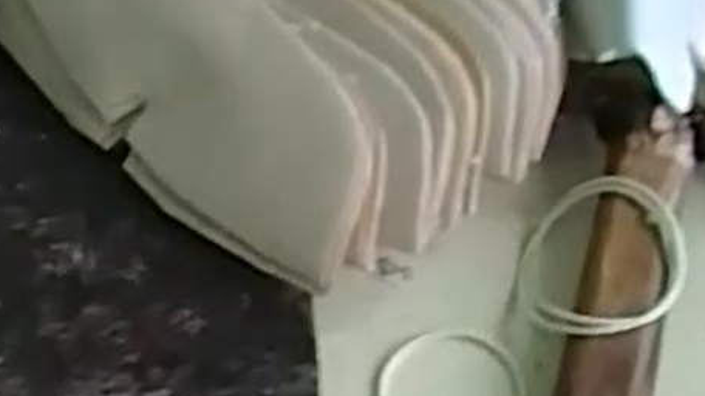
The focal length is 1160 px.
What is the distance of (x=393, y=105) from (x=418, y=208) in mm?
31

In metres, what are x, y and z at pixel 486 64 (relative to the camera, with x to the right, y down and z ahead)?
(0.040, -0.040, 0.352)

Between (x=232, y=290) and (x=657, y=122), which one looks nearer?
(x=232, y=290)

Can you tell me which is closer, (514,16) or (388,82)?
(388,82)

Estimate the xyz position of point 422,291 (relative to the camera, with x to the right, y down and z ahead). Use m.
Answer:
(0.022, 0.029, 0.367)

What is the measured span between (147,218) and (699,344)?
0.168 meters

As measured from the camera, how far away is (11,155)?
1.204 ft

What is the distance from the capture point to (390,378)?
0.344m

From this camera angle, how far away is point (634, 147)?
1.248 ft

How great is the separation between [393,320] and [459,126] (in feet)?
0.208

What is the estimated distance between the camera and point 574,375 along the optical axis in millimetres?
330

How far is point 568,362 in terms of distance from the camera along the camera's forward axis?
0.336 meters

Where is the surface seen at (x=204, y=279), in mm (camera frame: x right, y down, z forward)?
(-43, 24, 334)

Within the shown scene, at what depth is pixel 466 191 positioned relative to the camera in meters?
0.348

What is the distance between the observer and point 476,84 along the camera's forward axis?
13.71 inches

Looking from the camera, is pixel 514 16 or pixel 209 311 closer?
pixel 209 311

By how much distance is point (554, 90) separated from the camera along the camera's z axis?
0.384 m

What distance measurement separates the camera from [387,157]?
0.330 metres

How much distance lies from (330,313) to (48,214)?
0.091m

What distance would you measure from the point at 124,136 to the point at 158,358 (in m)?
0.079

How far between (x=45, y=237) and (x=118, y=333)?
0.044 m
